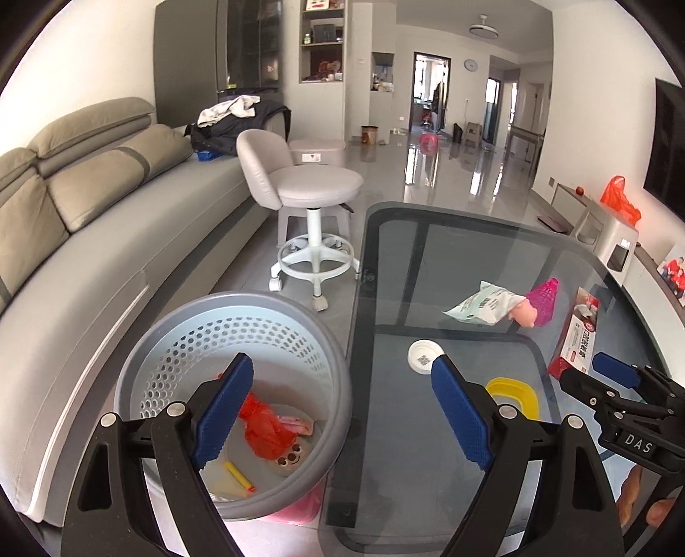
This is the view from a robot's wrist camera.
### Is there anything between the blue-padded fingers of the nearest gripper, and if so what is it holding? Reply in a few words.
Nothing, it's empty

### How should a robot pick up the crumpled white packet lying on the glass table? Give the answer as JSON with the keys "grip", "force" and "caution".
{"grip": "pinch a raised fold of the packet", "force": "gentle", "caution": "avoid catching the pink item beside it or scraping the glass"}

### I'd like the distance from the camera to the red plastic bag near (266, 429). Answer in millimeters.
327mm

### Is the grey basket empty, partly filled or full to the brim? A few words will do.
Partly filled

